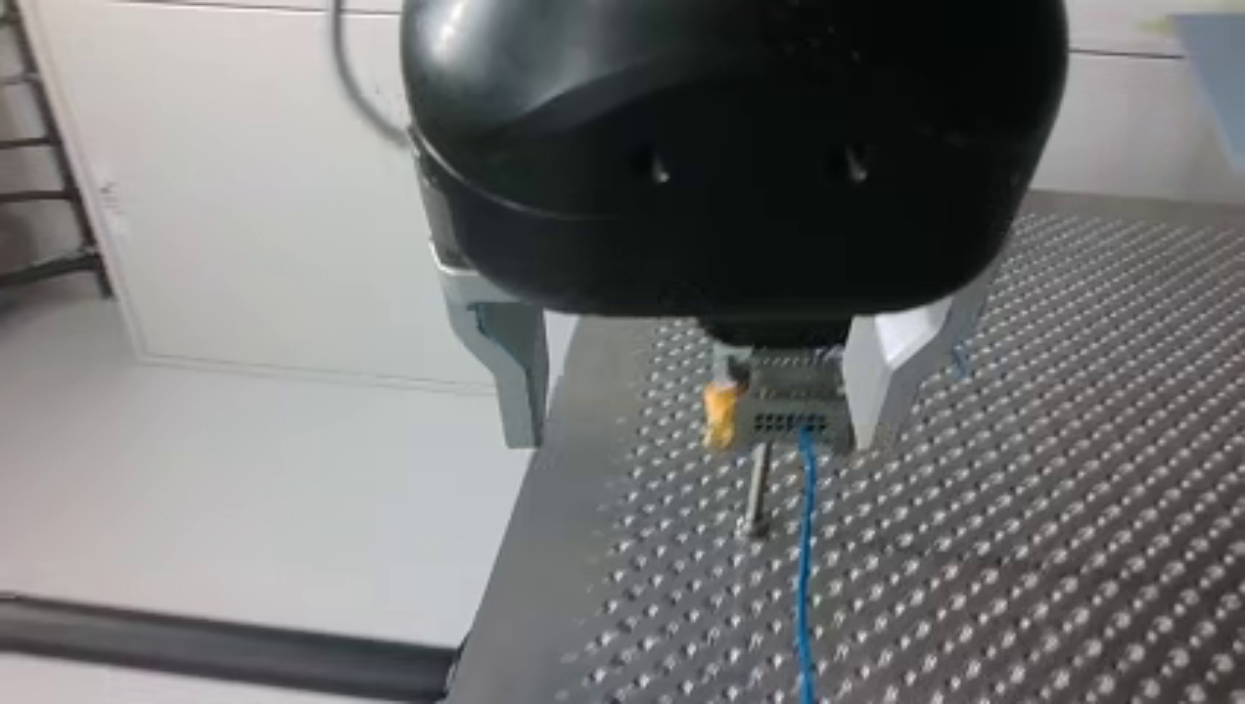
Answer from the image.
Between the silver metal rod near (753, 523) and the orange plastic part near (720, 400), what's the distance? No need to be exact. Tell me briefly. ~6 inches
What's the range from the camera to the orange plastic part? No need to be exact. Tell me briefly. The depth is 14 inches.
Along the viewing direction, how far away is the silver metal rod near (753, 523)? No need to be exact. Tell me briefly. 19 inches from the camera.
